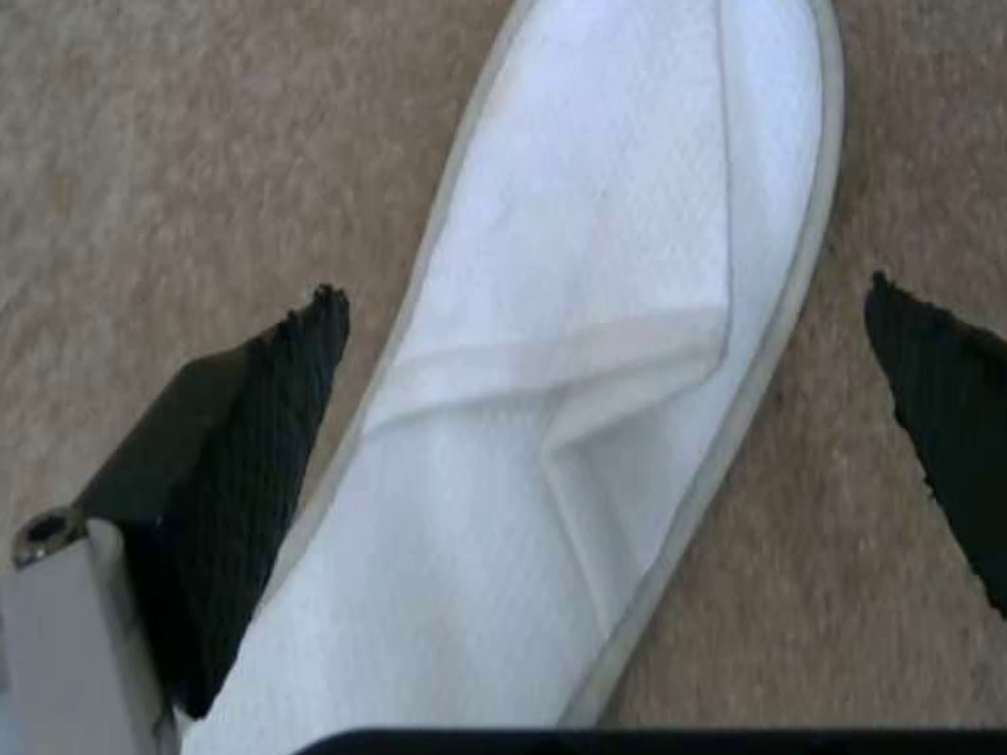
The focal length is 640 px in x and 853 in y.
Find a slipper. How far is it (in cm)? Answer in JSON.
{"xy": [617, 258], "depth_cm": 17.4}
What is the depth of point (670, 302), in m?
0.168
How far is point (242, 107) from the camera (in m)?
0.236
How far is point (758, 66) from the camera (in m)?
0.185
